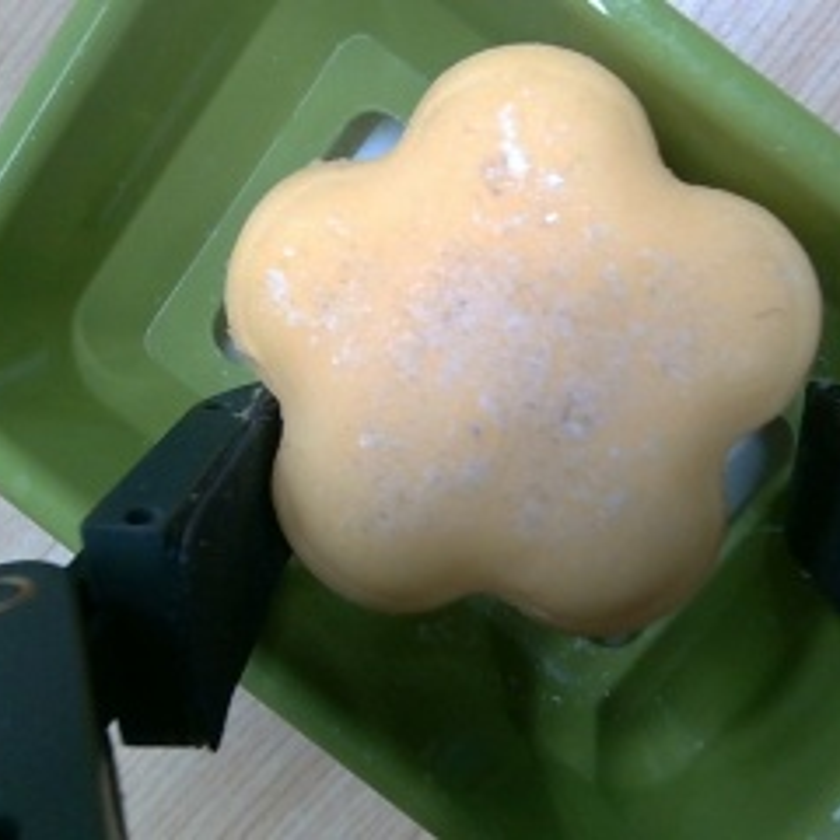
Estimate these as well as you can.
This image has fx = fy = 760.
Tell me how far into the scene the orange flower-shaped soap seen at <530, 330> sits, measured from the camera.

roughly 70 millimetres

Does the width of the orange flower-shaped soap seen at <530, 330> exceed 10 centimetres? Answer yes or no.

no

